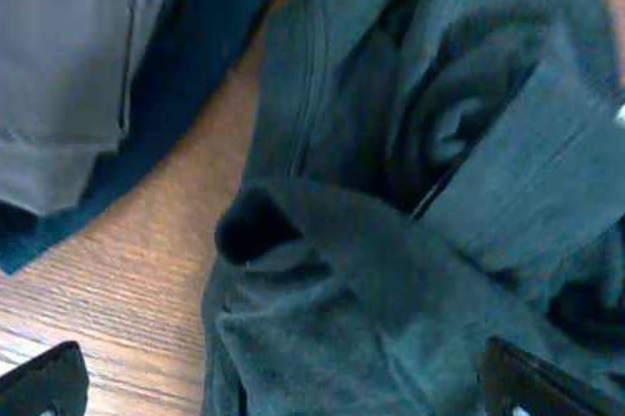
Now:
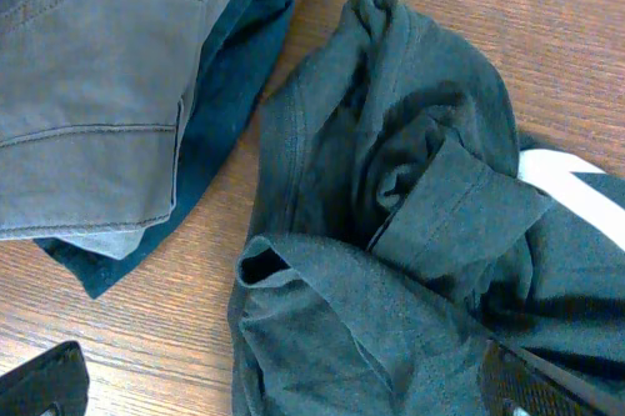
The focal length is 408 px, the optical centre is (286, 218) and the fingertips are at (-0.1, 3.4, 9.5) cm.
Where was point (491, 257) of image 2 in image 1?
[580, 244]
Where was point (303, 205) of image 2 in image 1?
[314, 162]
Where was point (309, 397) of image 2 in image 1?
out of view
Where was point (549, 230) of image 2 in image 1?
out of view
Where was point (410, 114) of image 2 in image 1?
[478, 34]
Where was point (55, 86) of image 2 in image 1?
out of view
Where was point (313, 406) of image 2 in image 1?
out of view
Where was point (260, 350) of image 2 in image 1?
[245, 360]
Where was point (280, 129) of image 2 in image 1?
[292, 49]
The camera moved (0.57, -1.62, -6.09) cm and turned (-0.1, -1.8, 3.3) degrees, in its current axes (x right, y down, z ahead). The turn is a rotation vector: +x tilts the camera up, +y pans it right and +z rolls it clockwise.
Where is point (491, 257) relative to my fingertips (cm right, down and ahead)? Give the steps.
In image 1: (580, 244)
Lens distortion: small
Corrected for the turn = (580, 244) rotated by (0.1, 1.8, -3.3) degrees = (601, 226)
Disparity in x = 601 - 491 = 110 px
Pixels from centre = 601 - 286 = 315 px
Depth = (focal length × move right - pixels from centre × move ahead) / disparity = (408 × 0.57 - 315 × (-6.09)) / 110 = (232.56 - (-1918.35)) / 110 = 2150.91 / 110 = 19.6 cm
Right of the camera = (x - centre x) × depth / focal length = (491 - 286) × 19.6 / 408 = 9.8 cm
Down from the camera = (y - centre y) × depth / focal length = (257 - 218) × 19.6 / 408 = 1.9 cm
Offset = (right, down, depth) - fingertips = (9.8, 1.9, 19.6) - (-0.1, 3.4, 9.5) = (9.9, -1.5, 10.1) cm
Would the fingertips close on that exact spot? no
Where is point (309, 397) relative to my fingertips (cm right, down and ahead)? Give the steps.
In image 1: out of view, so can't triangulate
Depth ≈ 19.1 cm
Right of the camera = (x - centre x) × depth / focal length = (309 - 286) × 19.1 / 408 = 1.1 cm
Down from the camera = (y - centre y) × depth / focal length = (397 - 218) × 19.1 / 408 = 8.4 cm
Offset = (right, down, depth) - fingertips = (1.1, 8.4, 19.1) - (-0.1, 3.4, 9.5) = (1.2, 5.0, 9.6) cm
Would the fingertips close on that exact spot? no
